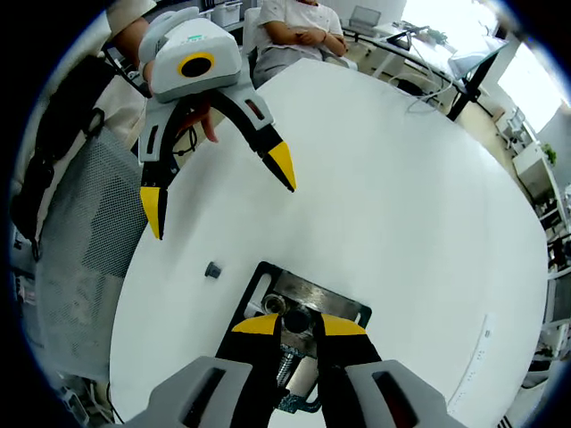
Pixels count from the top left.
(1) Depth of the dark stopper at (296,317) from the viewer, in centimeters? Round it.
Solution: Roughly 12 centimeters.
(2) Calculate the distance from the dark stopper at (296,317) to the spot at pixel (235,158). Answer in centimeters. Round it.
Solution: Roughly 22 centimeters.
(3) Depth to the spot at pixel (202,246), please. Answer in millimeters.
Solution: Roughly 209 millimeters.
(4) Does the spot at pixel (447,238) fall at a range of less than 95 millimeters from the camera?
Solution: No.
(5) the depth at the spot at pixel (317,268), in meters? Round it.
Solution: Roughly 0.20 meters.
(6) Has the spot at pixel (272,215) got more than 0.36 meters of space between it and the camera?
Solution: No.
